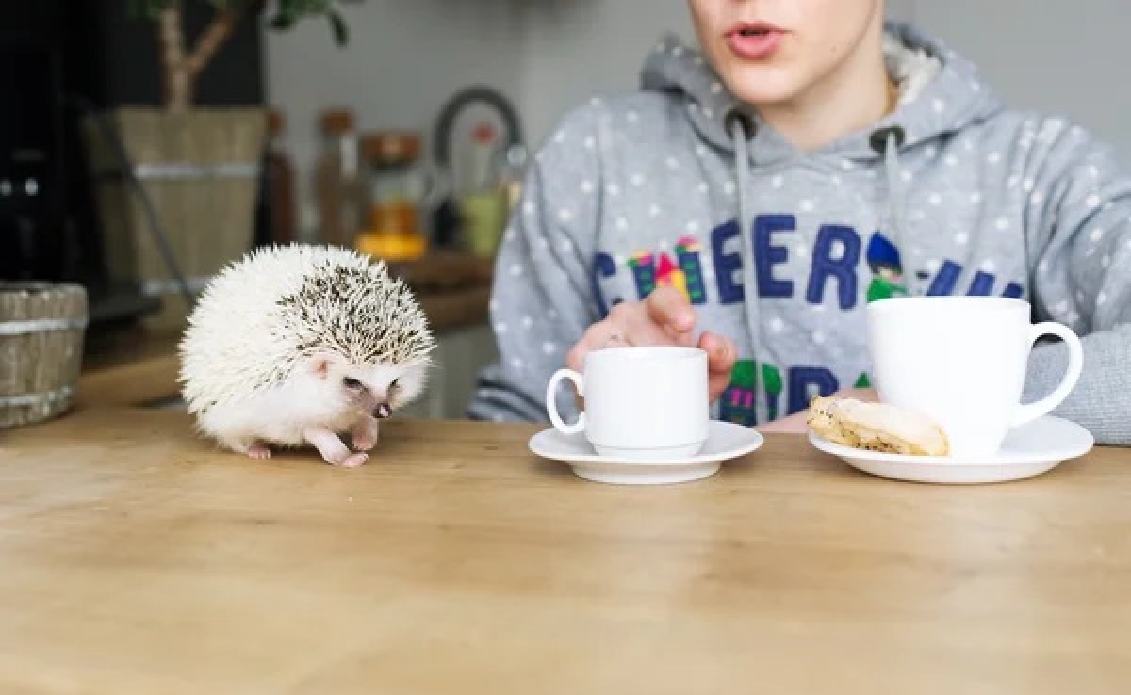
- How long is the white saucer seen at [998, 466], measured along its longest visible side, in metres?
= 0.15
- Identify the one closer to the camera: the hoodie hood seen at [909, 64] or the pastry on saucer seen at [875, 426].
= pastry on saucer
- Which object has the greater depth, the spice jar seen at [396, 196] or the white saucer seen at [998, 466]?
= spice jar
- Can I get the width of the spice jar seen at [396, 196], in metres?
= 0.09
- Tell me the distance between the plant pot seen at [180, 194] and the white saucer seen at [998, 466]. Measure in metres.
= 1.12
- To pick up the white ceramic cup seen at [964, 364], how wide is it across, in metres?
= 0.09
